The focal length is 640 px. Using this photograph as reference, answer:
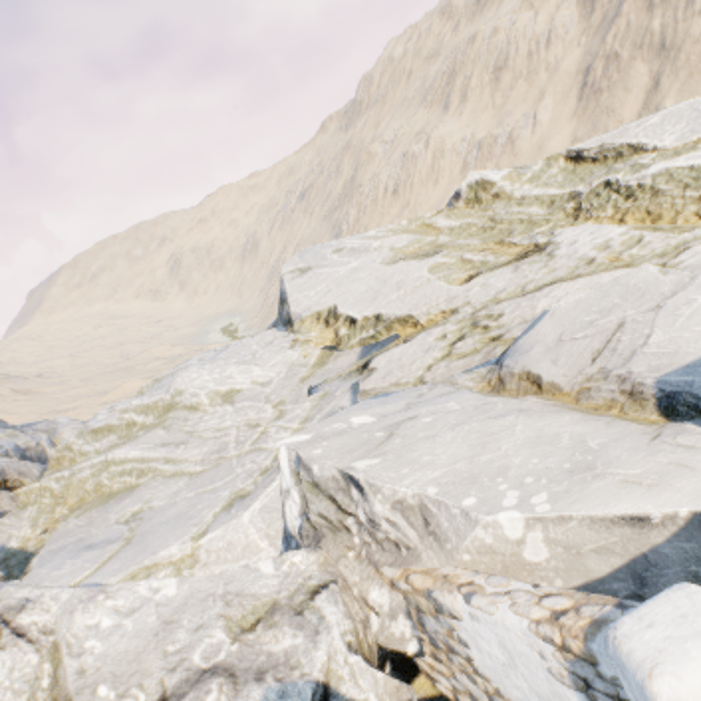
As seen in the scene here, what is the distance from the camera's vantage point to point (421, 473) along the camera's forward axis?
638 centimetres

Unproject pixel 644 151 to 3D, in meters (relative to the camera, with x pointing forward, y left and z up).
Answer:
(13.00, -6.16, 4.10)

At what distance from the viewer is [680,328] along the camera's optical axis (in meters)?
7.11

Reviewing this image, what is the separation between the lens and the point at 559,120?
5981 cm

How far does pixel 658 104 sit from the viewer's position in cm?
4625

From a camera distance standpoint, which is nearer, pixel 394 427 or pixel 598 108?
pixel 394 427

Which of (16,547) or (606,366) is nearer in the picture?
(606,366)

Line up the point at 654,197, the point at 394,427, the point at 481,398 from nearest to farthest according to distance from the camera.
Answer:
the point at 394,427 → the point at 481,398 → the point at 654,197

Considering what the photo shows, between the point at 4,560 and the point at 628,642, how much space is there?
550 inches

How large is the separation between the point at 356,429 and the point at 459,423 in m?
1.25

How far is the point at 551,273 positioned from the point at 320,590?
7.57 meters

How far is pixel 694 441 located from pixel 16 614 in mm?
7142

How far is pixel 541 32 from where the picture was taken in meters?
74.0

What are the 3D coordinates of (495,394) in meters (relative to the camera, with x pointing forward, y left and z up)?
(8.51, -2.01, -0.62)

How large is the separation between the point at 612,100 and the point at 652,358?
53083 mm

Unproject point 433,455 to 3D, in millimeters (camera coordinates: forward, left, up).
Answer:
(6592, -905, -1131)

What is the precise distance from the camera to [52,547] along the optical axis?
41.4ft

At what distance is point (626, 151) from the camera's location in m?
13.3

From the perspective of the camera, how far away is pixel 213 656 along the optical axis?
608cm

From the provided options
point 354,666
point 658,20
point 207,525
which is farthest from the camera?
point 658,20

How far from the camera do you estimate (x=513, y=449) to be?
6551 millimetres

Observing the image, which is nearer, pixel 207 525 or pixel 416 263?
pixel 207 525

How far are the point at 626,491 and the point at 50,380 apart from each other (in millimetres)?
74811
